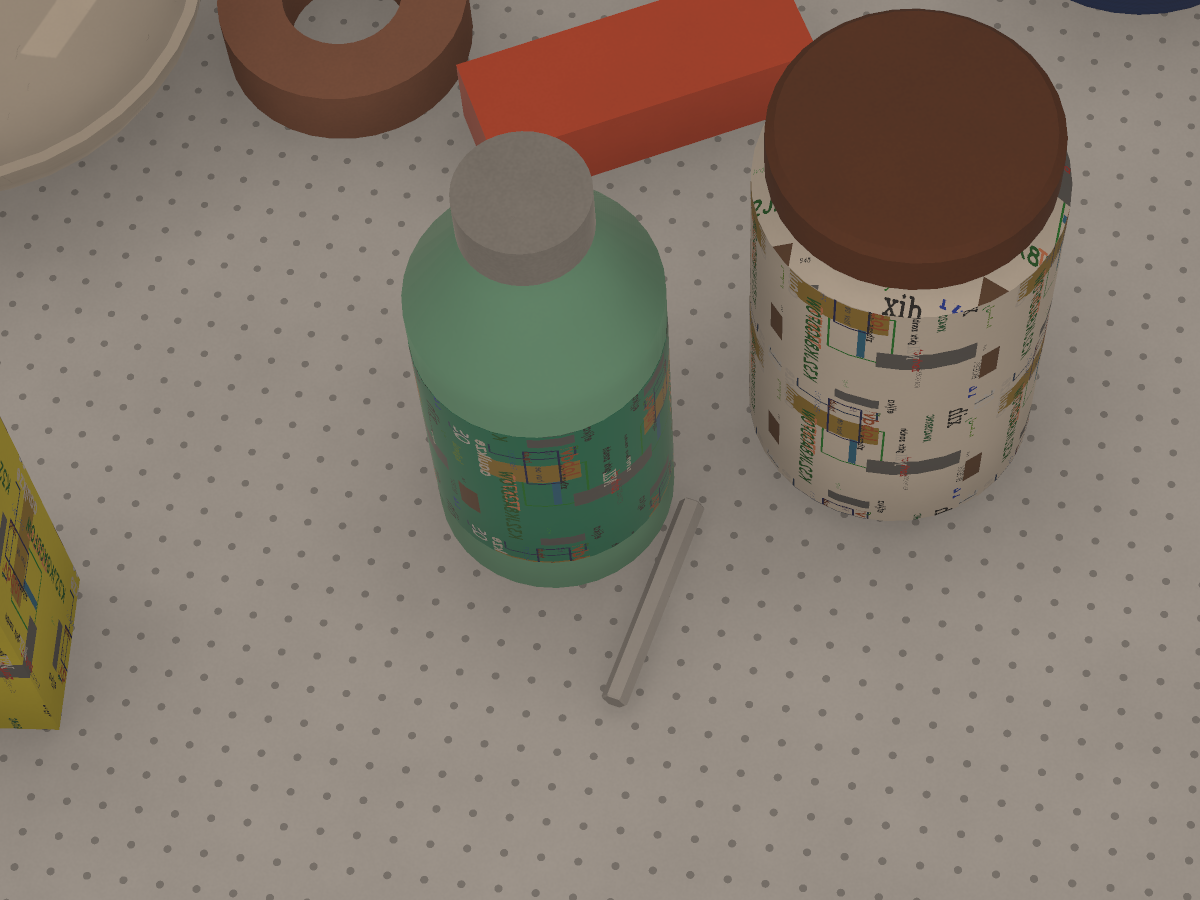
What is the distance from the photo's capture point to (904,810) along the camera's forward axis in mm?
682

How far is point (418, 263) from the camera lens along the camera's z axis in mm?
637

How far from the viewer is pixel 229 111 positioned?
778 mm

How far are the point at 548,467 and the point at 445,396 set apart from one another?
3.1 centimetres

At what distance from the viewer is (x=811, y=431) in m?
0.682

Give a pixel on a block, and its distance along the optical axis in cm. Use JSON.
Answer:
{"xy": [638, 78], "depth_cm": 74.9}

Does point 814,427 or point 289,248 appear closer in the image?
point 814,427

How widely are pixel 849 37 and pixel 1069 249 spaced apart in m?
0.143

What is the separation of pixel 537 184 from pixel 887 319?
0.081 meters

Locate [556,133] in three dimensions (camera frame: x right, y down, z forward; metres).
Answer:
(-0.011, -0.081, 0.743)

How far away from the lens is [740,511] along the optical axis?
719mm

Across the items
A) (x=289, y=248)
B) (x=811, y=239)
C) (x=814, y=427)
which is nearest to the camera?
(x=811, y=239)

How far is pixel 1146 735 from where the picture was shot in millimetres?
688

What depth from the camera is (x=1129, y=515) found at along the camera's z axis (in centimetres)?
71.4

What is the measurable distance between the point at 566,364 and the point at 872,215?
0.238 feet

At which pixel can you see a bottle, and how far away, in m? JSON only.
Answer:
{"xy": [542, 366], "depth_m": 0.622}

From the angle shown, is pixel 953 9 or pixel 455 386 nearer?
pixel 455 386

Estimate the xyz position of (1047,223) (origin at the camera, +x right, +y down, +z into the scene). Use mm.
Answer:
(96, -49, 625)

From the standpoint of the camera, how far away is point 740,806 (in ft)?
2.245
